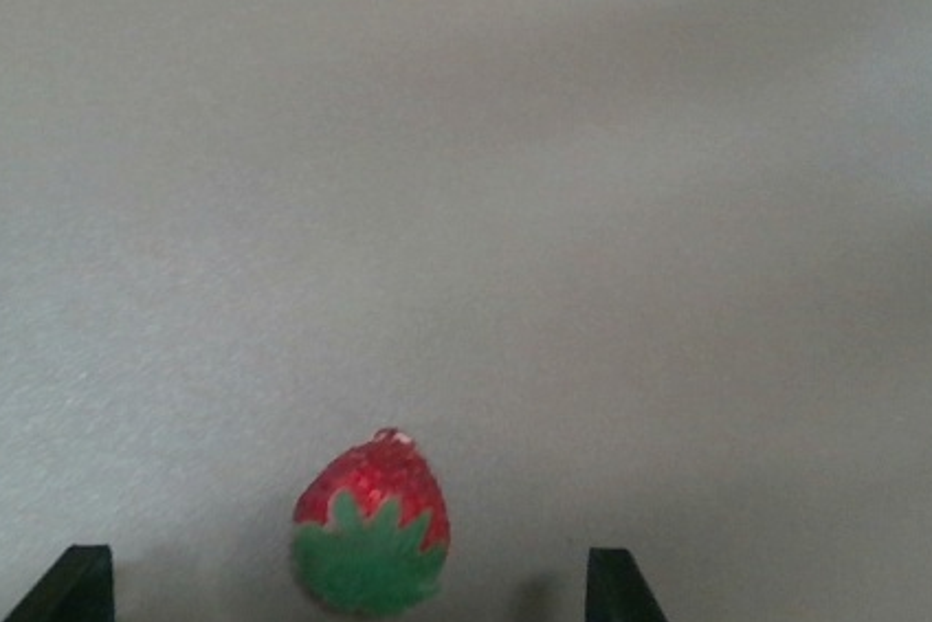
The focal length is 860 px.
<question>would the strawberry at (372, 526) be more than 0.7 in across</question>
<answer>yes</answer>
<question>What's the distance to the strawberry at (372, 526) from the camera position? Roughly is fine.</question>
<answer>roughly 16 cm</answer>
